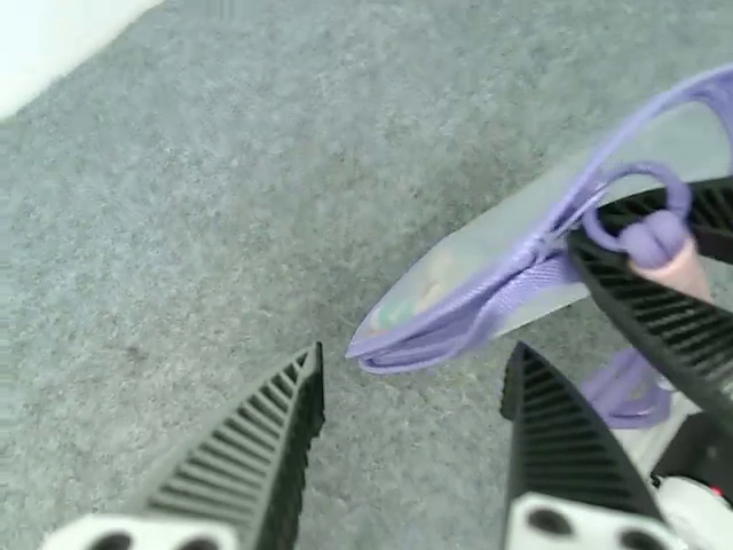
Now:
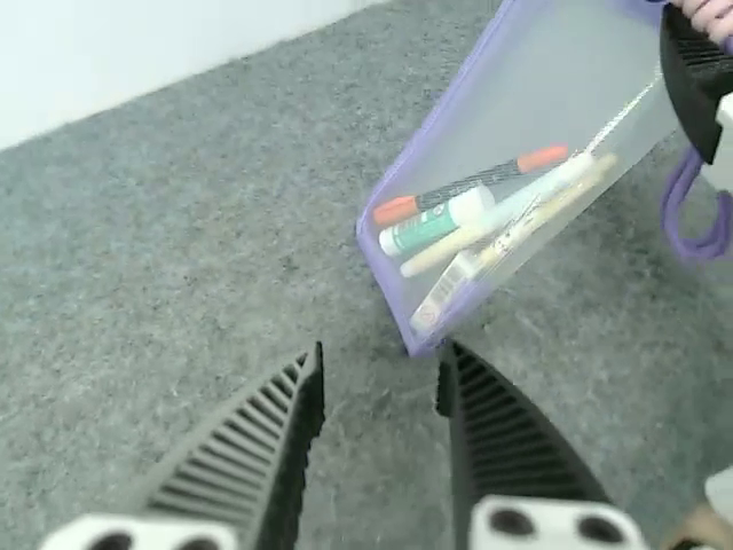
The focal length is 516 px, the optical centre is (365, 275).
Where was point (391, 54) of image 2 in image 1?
[185, 67]
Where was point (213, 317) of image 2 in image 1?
[70, 443]
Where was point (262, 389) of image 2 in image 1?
on the gripper
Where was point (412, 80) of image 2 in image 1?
[216, 94]
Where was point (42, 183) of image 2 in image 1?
out of view
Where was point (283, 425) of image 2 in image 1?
on the gripper
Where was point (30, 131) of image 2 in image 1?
out of view
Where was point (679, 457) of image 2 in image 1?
hidden
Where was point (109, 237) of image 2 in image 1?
out of view
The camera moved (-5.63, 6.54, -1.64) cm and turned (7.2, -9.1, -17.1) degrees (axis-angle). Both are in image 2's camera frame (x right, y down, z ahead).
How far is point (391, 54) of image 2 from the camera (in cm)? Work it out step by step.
In image 1: (185, 67)
Lens distortion: small
Without the rotation = (185, 67) rotated by (-7.2, 9.1, 17.1) degrees = (331, 115)
Parallax in y = 115 − 54 = 61 px
Pixels from centre = 115 − 275 = -160 px
Depth = (focal length × move down − pixels from centre × move ahead) ÷ parallax = (516 × 6.54 − (-160) × (-1.64)) ÷ 61 = (3374.64 − 262.4) ÷ 61 = 3112.24 ÷ 61 = 51.0 cm
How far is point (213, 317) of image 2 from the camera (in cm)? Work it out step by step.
In image 1: (70, 443)
Lens distortion: small
Without the rotation = (70, 443) rotated by (-7.2, 9.1, 17.1) degrees = (118, 420)
Parallax in y = 420 − 317 = 103 px
Pixels from centre = 420 − 275 = 145 px
Depth = (focal length × move down − pixels from centre × move ahead) ÷ parallax = (516 × 6.54 − 145 × (-1.64)) ÷ 103 = (3374.64 − (-237.8)) ÷ 103 = 3612.44 ÷ 103 = 35.1 cm
